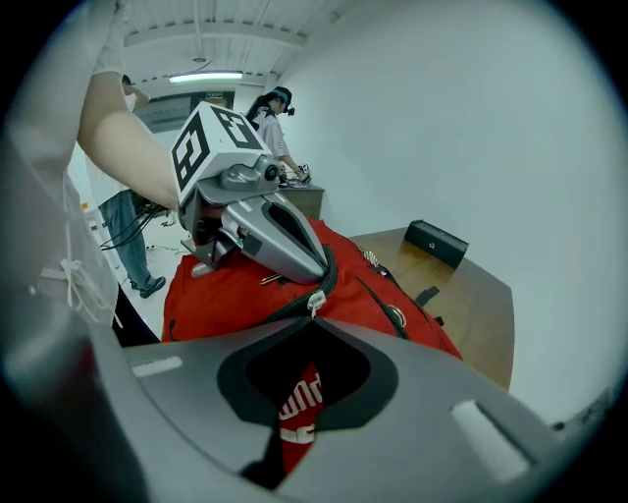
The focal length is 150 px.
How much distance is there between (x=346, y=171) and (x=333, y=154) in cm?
23.9

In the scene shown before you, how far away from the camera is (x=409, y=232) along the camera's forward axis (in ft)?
1.808

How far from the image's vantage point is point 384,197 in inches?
33.25

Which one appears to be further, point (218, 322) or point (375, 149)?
point (375, 149)

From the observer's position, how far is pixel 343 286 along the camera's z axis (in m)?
0.148

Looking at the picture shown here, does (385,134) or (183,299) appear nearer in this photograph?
(183,299)

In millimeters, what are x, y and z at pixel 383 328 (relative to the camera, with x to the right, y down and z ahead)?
(64, 76, 124)

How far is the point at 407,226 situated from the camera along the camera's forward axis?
75.4 centimetres

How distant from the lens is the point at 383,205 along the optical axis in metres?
0.864

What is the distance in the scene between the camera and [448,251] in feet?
1.396

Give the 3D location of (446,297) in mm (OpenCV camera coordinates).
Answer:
(340, 126, 300)

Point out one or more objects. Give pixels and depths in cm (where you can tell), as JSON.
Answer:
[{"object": "red tag", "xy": [297, 412]}, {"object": "zipper slider", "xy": [315, 303], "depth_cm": 12.2}]

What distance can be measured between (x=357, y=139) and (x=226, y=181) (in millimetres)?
1130

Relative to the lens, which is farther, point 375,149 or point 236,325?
point 375,149

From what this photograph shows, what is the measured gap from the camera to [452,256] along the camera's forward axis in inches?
16.38

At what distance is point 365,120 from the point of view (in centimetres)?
79.0

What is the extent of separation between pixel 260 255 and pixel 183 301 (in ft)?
0.379

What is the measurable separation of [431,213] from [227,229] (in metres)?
0.838
